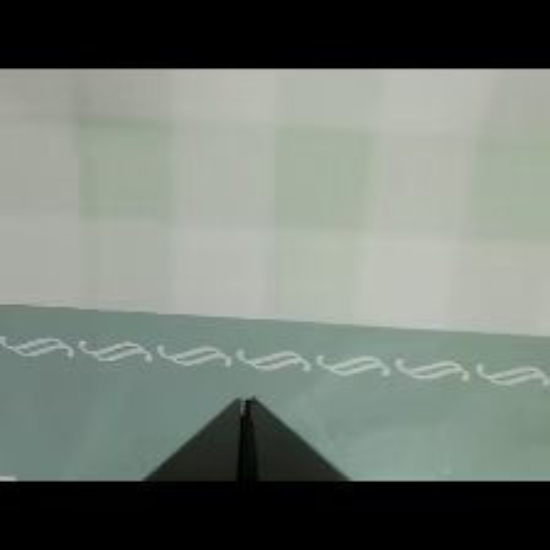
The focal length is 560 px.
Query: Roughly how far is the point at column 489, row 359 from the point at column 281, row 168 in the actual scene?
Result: approximately 13.6 centimeters
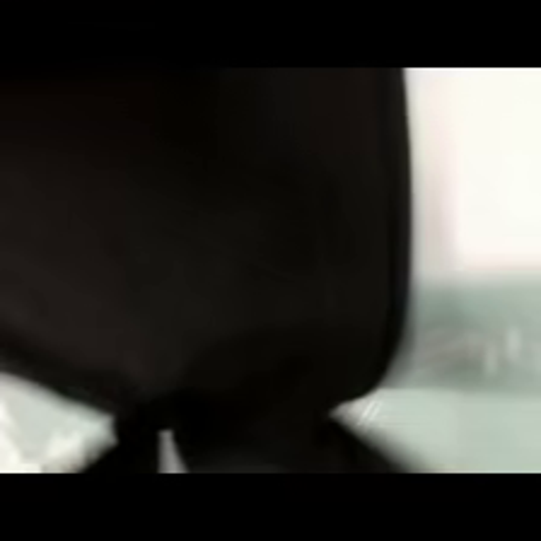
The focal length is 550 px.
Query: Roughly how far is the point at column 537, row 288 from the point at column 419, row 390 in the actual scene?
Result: approximately 4.4 centimeters
